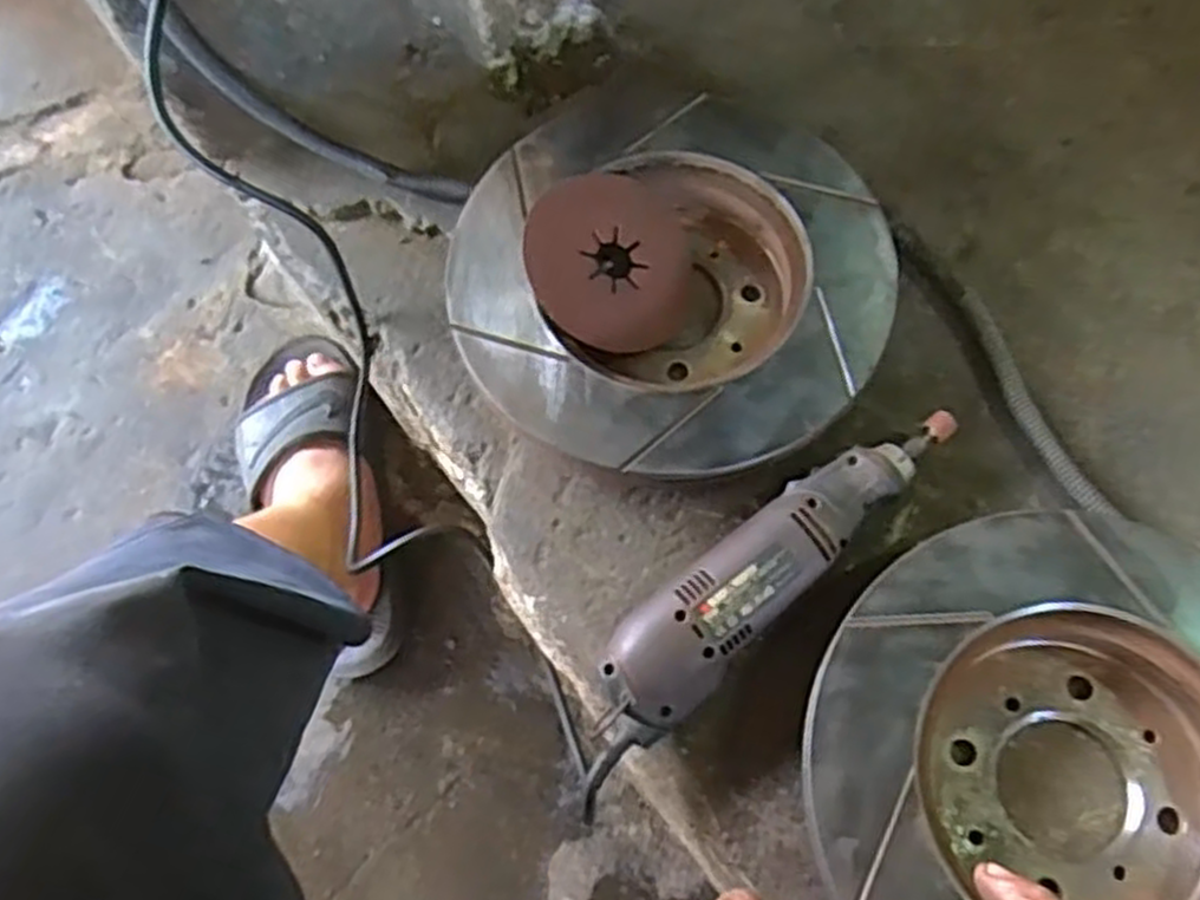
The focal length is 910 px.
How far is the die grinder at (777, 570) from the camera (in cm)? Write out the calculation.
Edges: (631, 719), (942, 409)
True size ≈ 23.2 cm
Size in pixels = √((942 - 631)² + (719 - 409)²) = 439 px
Depth = focal length · true size / size in pixels = 910 · 23.2 / 439 = 48.1 cm
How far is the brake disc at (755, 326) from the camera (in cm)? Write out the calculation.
Edges: (443, 280), (898, 280)
True size ≈ 27.5 cm
Size in pixels = 898 - 443 = 455 px
Depth = focal length · true size / size in pixels = 910 · 27.5 / 455 = 55.0 cm
